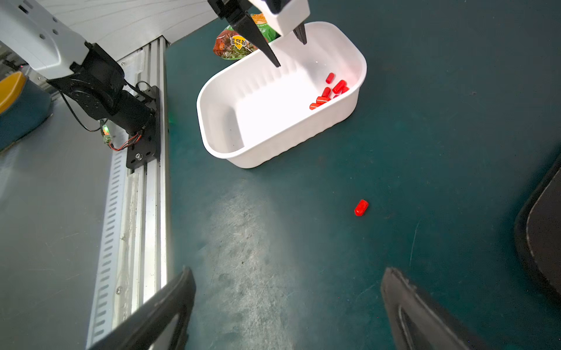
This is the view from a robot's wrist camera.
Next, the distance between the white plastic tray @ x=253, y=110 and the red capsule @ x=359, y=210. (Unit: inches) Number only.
9.9

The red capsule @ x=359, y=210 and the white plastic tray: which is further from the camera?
white plastic tray

